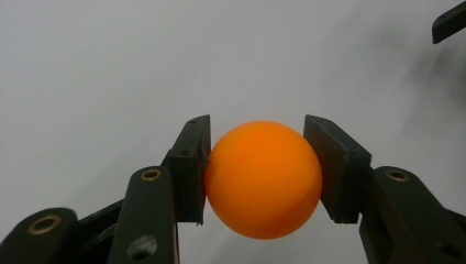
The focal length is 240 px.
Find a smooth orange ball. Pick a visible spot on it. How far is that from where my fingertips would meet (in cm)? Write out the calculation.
Where the fingertips would meet: at (254, 136), depth ≈ 11.2 cm
Smooth orange ball: at (264, 173), depth ≈ 7.9 cm
Ahead = object depth − fingertip depth = 7.9 − 11.2 = -3.3 cm
Right of the fingertips ≈ 0.0 cm
Down from the fingertips ≈ 1.2 cm
Straight-line distance = √(ahead² + right² + down²) = √((-3.3)² + 0.0² + 1.2²) = 3.5 cm
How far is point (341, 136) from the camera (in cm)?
8.5
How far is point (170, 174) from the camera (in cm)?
7.5
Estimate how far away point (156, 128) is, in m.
0.190
